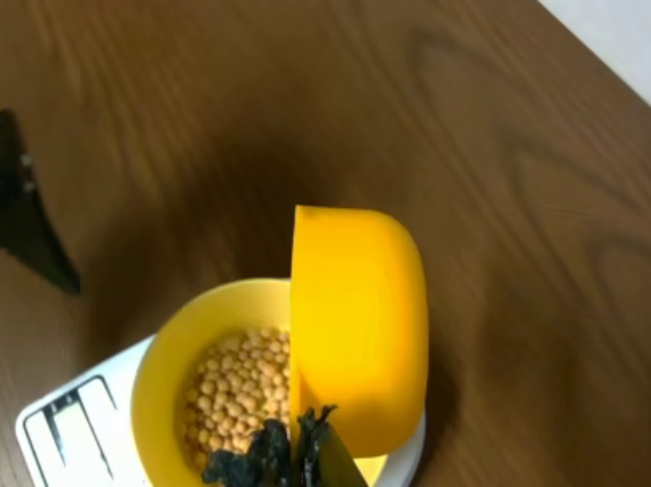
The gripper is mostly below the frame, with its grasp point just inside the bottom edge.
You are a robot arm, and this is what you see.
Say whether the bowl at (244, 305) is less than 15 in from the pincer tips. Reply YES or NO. YES.
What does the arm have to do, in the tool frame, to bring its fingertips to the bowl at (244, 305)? 0.8 in left, 1.8 in down and 6.4 in forward.
